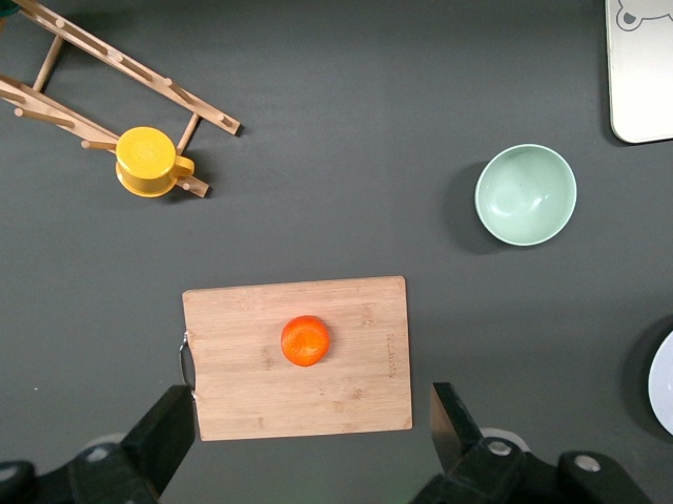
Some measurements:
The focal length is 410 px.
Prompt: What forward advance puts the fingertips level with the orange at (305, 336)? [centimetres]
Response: 39.3

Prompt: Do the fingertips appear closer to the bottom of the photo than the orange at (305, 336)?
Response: yes

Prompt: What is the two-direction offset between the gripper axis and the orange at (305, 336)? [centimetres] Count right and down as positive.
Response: -3.8, 8.3

